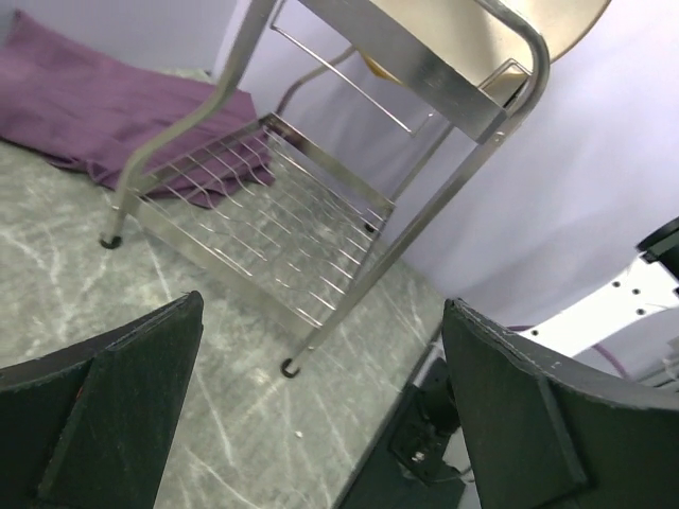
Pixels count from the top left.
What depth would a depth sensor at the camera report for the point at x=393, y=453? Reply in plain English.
Looking through the camera, the point at x=393, y=453 is about 498 mm away.
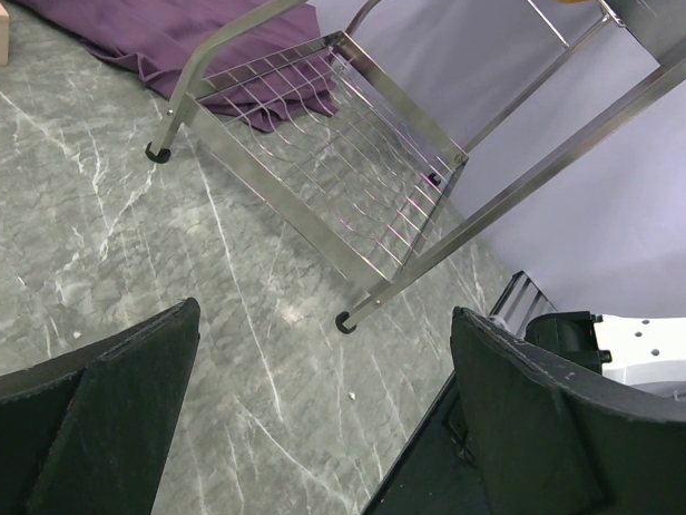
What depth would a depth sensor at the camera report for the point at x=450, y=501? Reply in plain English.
Looking through the camera, the point at x=450, y=501 is about 423 mm away.
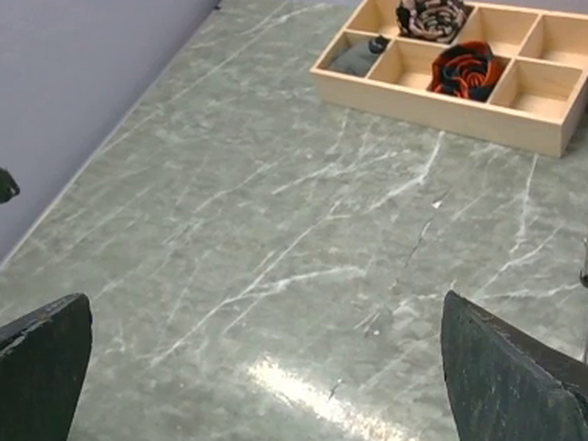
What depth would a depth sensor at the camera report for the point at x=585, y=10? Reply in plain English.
Looking through the camera, the point at x=585, y=10 is about 699 mm away.
